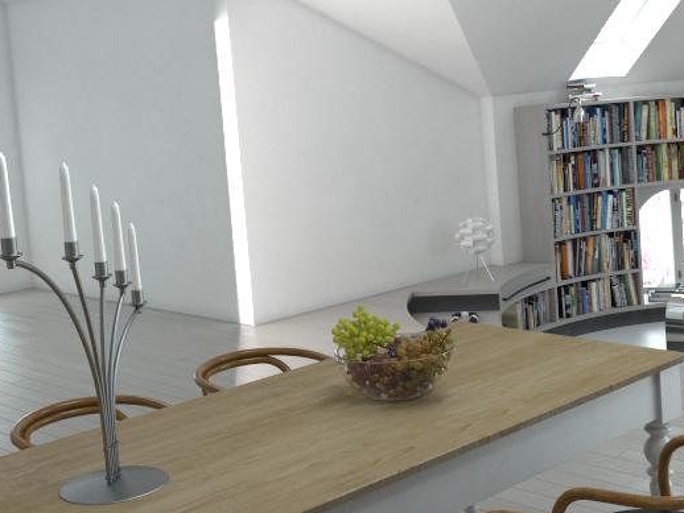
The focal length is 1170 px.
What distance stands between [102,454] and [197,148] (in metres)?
5.69

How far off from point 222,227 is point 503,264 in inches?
108

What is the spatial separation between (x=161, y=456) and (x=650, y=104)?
808 centimetres

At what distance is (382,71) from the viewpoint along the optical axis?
924cm

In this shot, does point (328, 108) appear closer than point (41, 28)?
Yes

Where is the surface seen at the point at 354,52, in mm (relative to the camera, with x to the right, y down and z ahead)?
(97, -1593, 9032)

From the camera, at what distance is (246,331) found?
839 cm

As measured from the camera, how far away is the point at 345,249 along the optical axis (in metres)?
9.11

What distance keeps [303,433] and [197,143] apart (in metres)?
5.72

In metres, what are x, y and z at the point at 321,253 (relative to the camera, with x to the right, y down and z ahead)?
(-0.15, -0.02, 8.95)

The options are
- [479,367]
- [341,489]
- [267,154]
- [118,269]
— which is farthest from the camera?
[267,154]

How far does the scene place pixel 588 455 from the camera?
5235mm

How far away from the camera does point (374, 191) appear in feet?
30.4

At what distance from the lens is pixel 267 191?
8.57 meters

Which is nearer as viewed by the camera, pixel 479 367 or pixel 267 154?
pixel 479 367

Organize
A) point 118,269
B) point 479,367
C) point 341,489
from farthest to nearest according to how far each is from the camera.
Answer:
point 479,367 > point 118,269 > point 341,489

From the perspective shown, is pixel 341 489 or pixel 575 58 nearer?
pixel 341 489

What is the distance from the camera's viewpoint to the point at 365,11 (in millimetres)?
8504

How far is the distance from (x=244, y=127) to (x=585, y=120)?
3019 mm

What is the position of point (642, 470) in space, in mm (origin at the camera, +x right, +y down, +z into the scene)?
(1280, 909, 4997)

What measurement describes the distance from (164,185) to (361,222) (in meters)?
1.56

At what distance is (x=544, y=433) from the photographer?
10.9 ft

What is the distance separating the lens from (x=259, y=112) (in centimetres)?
847
